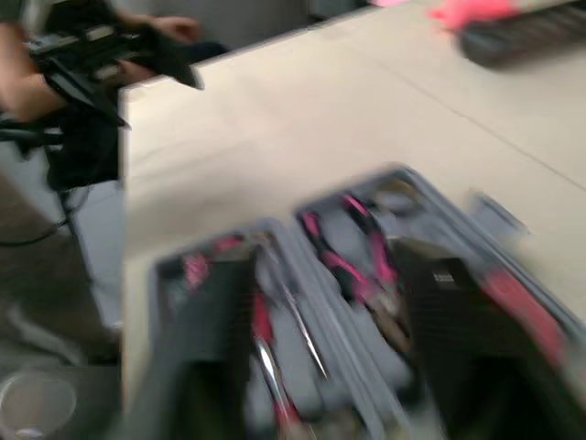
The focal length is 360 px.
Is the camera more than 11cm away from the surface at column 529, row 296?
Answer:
yes
